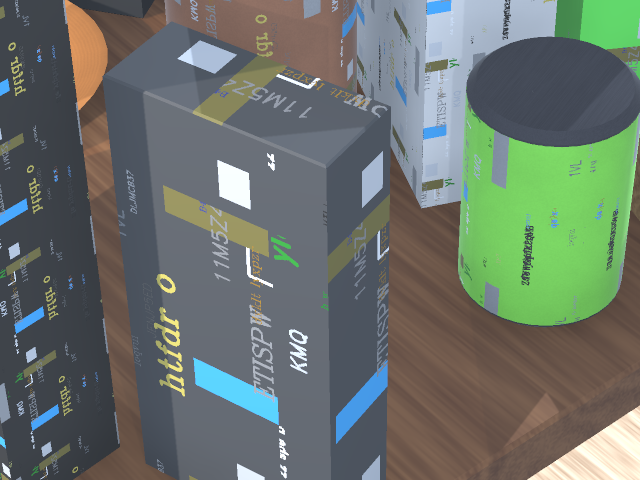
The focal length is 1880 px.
In this picture, how far from the camera is the box at pixel (252, 261)?
657 mm.
In this picture, how far from the camera is the can at pixel (547, 180)?
774 mm.
In this picture, how far from the camera is the spot at (86, 127)?
947 mm.
In this picture, how far from the camera is the spot at (544, 309)?
821 mm.
In this picture, how far from the camera is the spot at (175, 242)?
676 mm.
